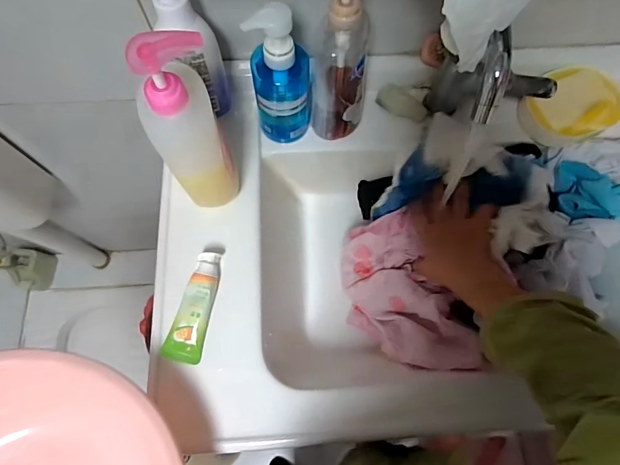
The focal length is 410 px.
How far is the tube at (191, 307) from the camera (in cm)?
48.1
